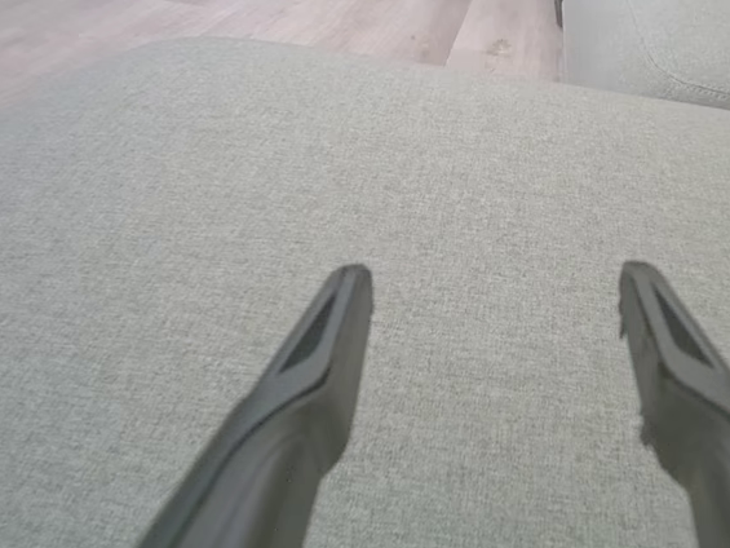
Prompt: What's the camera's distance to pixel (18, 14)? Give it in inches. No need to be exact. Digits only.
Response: 60

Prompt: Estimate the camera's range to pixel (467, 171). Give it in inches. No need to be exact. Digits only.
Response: 13

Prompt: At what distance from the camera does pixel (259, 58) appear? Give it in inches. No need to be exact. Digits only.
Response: 18

